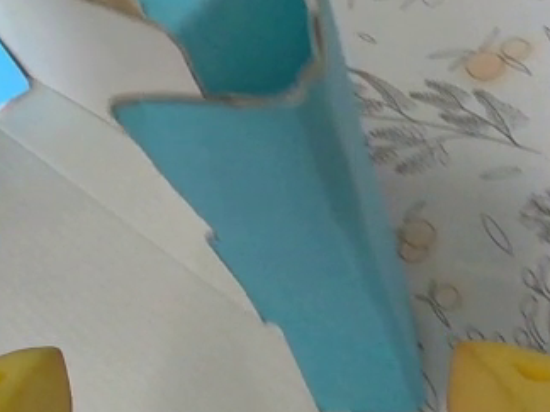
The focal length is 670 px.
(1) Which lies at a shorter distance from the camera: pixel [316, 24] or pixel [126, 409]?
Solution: It looks like pixel [316, 24] is nearer.
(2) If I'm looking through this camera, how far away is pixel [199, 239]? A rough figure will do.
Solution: I'd say 0.23 m.
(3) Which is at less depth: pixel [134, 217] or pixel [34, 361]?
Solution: Should be pixel [34, 361].
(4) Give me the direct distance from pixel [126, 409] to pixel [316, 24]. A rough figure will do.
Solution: Estimated: 0.17 m.
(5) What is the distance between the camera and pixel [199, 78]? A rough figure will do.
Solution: 0.09 m from the camera.
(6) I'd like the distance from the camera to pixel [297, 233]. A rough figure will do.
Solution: 0.11 m from the camera.
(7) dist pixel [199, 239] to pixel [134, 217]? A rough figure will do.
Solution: Roughly 0.03 m in a straight line.
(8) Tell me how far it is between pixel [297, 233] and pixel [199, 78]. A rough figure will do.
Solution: I get 0.03 m.
